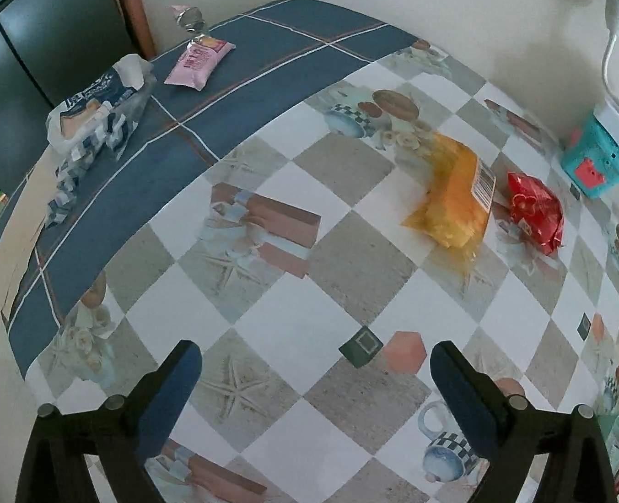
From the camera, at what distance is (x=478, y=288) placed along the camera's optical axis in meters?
0.186

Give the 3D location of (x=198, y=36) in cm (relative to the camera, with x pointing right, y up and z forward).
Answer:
(-14.2, 27.7, 26.1)

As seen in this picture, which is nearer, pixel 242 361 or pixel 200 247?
pixel 242 361

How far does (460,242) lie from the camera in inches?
6.84

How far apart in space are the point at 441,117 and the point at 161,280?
0.303 m

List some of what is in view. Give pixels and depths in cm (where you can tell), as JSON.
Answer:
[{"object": "red pack", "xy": [535, 213], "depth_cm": 18.4}, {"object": "pink pack", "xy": [199, 62], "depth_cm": 24.3}, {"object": "blue-white bag", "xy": [96, 119], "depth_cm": 21.5}, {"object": "teal box", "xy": [594, 164]}, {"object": "checkered table", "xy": [352, 279], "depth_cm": 18.9}, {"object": "yellow-orange snack pack", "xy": [453, 197], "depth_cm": 16.7}]

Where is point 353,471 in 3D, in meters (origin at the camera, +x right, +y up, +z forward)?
(0.029, -0.144, 0.142)

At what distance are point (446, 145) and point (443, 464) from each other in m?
0.240

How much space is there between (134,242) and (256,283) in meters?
0.112

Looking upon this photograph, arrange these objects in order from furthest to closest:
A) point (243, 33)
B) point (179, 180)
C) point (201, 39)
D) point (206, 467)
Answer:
point (243, 33) → point (201, 39) → point (179, 180) → point (206, 467)

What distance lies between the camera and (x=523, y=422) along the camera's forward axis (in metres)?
0.050

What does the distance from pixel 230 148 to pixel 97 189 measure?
14.6 centimetres

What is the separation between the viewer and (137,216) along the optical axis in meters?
0.206

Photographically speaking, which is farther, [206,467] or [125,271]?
[125,271]

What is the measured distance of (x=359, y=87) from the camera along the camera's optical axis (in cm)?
26.0

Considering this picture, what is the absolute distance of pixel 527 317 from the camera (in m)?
0.177

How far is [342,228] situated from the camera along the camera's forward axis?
0.202 metres

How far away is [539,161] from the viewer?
238 millimetres
